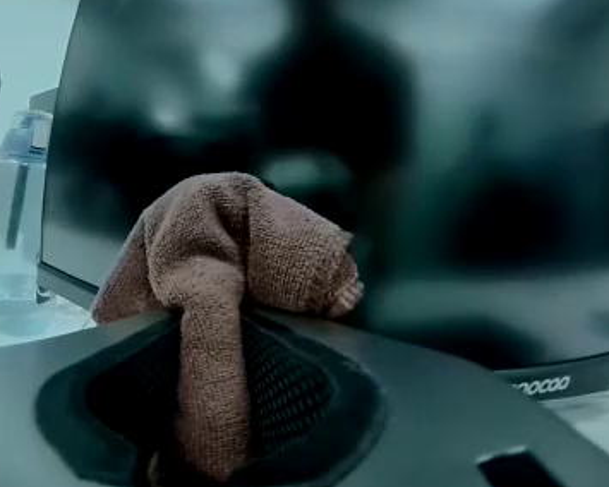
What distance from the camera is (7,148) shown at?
0.141 m

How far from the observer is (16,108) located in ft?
2.949

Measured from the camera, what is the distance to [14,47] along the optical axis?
69.5 cm

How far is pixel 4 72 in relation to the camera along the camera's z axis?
70.4 centimetres

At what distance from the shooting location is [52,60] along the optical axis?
1037mm

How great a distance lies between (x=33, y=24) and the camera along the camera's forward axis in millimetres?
752

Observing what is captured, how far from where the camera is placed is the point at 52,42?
967 millimetres

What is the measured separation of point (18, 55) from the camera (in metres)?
0.750

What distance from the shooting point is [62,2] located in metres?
0.889
